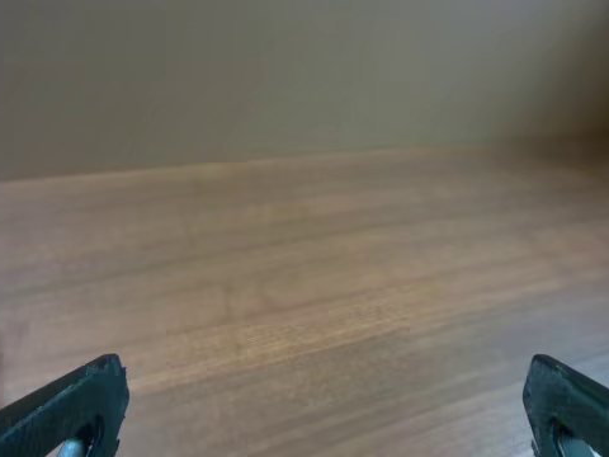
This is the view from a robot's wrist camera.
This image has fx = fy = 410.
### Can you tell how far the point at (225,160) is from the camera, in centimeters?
63 centimeters

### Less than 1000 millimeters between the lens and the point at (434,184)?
Yes

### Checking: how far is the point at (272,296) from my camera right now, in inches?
15 inches

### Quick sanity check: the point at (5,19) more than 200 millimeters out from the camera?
Yes

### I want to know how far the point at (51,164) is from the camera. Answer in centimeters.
56 centimeters

